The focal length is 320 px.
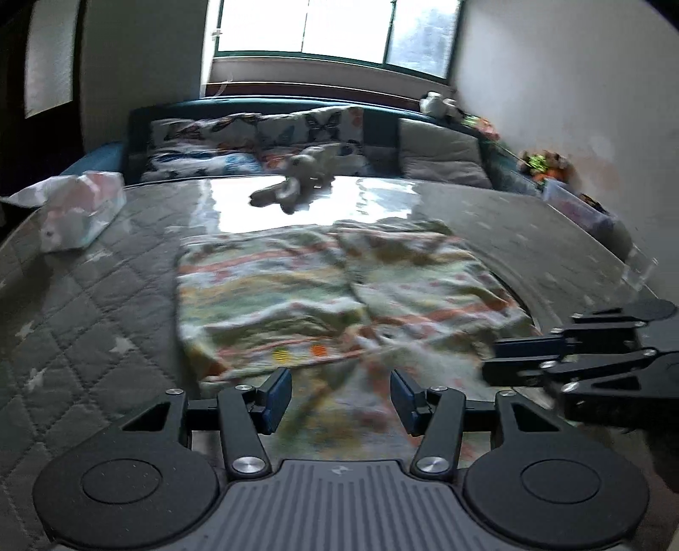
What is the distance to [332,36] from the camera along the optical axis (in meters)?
1.866

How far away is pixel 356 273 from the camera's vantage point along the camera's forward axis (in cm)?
30.1

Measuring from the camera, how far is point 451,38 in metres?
2.020

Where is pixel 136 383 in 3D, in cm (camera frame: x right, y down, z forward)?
(-13.9, 5.8, 17.6)

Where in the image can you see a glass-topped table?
[127, 296]

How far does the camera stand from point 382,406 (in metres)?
0.177

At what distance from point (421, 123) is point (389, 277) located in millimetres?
1775

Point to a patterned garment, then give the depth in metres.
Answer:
[339, 292], 0.282 metres

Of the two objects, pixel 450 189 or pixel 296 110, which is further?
pixel 296 110

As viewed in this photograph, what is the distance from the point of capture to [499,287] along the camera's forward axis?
12.58 inches

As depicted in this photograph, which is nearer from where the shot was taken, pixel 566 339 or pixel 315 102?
pixel 566 339

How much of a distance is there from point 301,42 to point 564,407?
270.8 cm

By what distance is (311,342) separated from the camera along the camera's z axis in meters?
0.227

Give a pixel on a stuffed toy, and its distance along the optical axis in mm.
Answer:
[293, 186], 418 mm

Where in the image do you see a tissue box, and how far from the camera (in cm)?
[80, 211], 25.9 cm

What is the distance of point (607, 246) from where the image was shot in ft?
4.154

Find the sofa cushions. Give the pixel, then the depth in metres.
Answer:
(254, 135), 1.417 metres

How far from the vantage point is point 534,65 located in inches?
56.31

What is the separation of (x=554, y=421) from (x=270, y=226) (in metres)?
0.349

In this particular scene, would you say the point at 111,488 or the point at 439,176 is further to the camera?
the point at 439,176

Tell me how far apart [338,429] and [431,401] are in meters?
0.078

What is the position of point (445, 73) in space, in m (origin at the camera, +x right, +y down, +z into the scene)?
(0.964, -2.078, 2.263)
